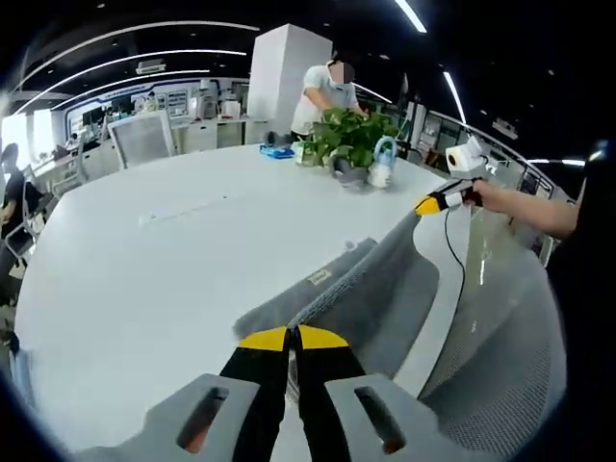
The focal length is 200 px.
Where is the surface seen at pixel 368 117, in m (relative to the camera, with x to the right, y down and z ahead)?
(0.268, -0.463, 0.685)

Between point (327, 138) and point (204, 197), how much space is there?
1.660ft

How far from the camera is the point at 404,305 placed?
289 mm

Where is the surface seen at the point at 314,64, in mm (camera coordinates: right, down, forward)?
(245, -3058, 2738)

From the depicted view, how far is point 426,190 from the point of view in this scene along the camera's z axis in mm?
913

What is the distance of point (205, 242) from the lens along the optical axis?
0.366 m

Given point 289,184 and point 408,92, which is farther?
point 408,92

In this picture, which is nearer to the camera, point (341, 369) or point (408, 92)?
point (341, 369)

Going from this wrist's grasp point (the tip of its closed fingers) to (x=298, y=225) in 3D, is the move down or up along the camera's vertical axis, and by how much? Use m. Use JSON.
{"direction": "up", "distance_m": 0.070}

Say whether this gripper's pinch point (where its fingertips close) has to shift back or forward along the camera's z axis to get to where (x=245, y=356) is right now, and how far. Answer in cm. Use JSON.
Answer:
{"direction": "back", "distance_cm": 5.0}

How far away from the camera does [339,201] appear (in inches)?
23.33

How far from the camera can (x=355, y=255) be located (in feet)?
1.281

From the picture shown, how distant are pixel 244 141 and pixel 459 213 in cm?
381.3

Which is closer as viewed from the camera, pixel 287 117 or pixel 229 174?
pixel 229 174

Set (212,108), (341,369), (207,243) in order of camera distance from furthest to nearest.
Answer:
(212,108) → (207,243) → (341,369)

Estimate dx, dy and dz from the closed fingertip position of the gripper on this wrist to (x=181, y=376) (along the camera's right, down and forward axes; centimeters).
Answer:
(-13.6, 11.5, 3.9)

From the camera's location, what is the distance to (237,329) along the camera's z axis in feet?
0.768

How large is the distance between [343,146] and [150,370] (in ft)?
2.655

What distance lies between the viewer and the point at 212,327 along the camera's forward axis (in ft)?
0.753

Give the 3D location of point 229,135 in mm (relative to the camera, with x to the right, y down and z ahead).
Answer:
(-1416, -1972, 3549)

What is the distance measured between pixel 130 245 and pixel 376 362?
0.483 metres

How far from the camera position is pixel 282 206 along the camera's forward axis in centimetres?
52.0

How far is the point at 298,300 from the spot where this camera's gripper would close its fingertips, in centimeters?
16.9

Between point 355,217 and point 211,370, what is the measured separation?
47.2 centimetres

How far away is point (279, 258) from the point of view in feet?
1.184

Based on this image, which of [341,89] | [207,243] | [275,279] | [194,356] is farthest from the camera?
[341,89]

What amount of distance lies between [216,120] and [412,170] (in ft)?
8.026
